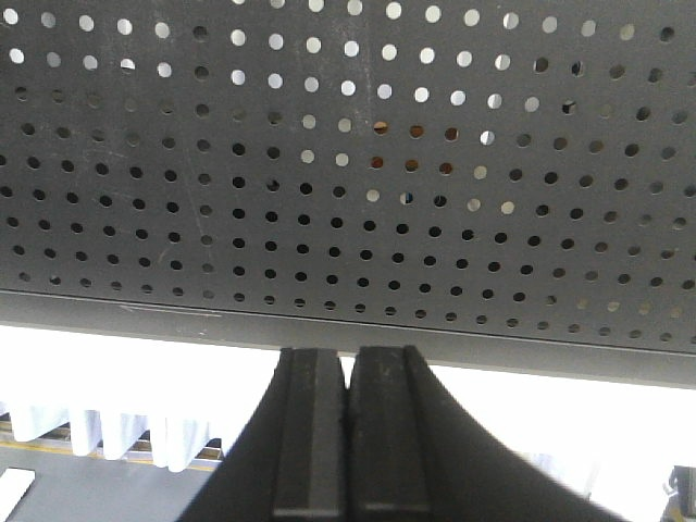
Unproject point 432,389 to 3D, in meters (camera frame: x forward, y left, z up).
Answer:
(0.093, -0.015, -0.025)

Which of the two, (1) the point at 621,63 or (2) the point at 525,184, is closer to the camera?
(1) the point at 621,63

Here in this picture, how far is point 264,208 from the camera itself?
10.28 inches

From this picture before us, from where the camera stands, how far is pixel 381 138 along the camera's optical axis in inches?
9.61

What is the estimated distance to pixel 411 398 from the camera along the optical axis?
94mm

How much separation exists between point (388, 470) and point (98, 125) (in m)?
0.23

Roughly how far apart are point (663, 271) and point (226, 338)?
22.5cm

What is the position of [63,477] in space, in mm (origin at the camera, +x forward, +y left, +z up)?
(1151, 600, -498)

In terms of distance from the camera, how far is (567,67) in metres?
0.23

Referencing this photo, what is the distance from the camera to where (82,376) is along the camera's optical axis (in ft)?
0.92

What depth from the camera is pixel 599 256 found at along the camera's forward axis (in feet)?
0.87

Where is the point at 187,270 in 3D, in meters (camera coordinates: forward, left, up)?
(0.278, 0.082, -0.014)

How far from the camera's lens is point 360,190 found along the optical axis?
255 millimetres

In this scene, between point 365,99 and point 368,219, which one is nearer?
point 365,99

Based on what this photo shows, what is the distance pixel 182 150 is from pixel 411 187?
0.11m

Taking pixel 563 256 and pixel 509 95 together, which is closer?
pixel 509 95

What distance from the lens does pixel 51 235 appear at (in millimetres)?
274

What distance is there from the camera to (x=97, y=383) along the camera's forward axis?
0.28m

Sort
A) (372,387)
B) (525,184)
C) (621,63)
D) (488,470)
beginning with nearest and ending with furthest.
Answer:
1. (488,470)
2. (372,387)
3. (621,63)
4. (525,184)

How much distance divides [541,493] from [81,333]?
277 millimetres

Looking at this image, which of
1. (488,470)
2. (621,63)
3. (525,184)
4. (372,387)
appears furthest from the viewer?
(525,184)

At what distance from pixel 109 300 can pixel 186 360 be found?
0.05 m

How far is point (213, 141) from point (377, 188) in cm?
7.9
